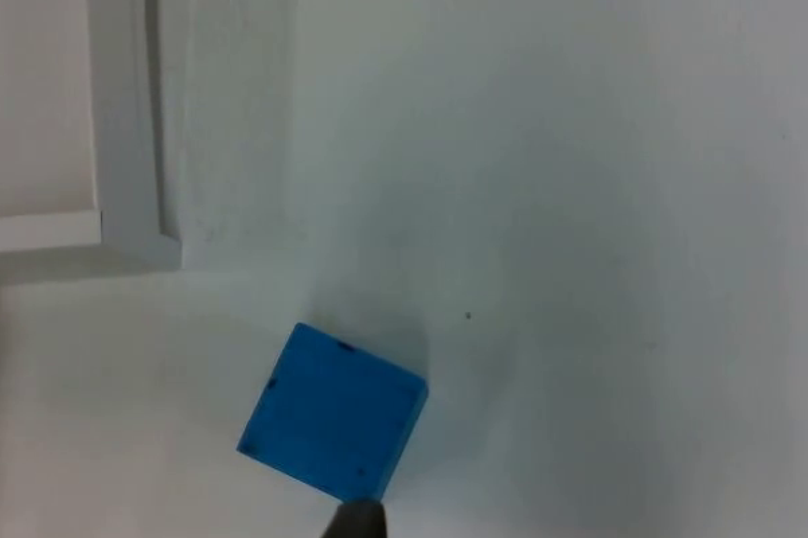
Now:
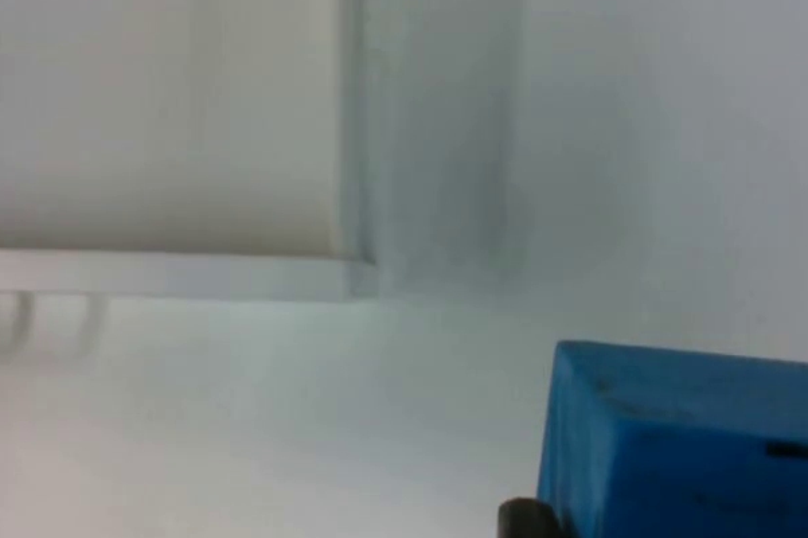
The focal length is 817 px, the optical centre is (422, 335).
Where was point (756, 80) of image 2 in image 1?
[486, 56]
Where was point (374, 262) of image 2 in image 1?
[177, 240]
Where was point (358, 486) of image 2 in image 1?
[174, 434]
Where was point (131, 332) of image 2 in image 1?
out of view
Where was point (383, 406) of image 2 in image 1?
[192, 363]
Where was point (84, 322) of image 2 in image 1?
out of view
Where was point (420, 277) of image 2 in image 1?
[217, 248]
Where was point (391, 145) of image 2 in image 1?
[185, 140]
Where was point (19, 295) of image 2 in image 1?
out of view
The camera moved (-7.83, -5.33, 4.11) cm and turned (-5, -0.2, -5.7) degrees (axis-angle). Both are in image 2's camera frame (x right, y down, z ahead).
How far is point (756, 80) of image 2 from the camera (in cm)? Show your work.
Same point in image 1: (486, 56)
Lens distortion: small
Corrected for the turn = (486, 56) rotated by (5, 0.2, 5.7) degrees = (523, -18)
Shift in x = 523 - 756 = -233 px
Pixels from centre = 523 - 422 = 101 px
Depth = (focal length · move right - pixels from centre · move ahead) / shift = (817 · (-7.83) - 101 · 4.11) / (-233) = (-6397.11 - 415.11) / (-233) = -6812.22 / (-233) = 29.2 cm
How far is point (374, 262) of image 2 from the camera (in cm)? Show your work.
Same point in image 1: (177, 240)
Lens distortion: small
Corrected for the turn = (177, 240) rotated by (5, 0.2, 5.7) degrees = (191, 143)
Shift in x = 191 - 374 = -183 px
Pixels from centre = 191 - 422 = -231 px
Depth = (focal length · move right - pixels from centre · move ahead) / shift = (817 · (-7.83) - (-231) · 4.11) / (-183) = (-6397.11 - (-949.41)) / (-183) = -5447.7 / (-183) = 29.8 cm
